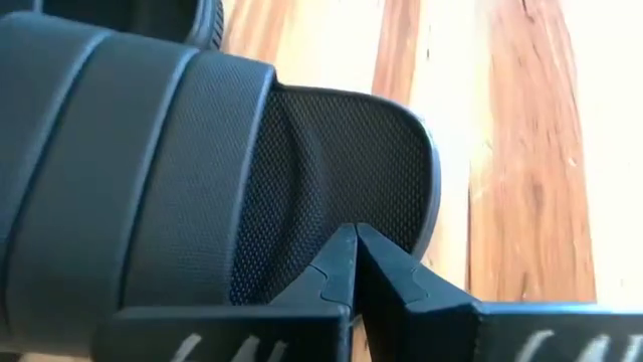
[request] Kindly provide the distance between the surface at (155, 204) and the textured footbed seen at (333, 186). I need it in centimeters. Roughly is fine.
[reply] 7 cm
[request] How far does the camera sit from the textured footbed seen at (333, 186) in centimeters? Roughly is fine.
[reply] 14 cm
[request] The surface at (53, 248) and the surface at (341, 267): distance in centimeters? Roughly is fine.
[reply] 11 cm
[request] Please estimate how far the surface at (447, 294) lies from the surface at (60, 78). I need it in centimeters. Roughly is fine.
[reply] 16 cm
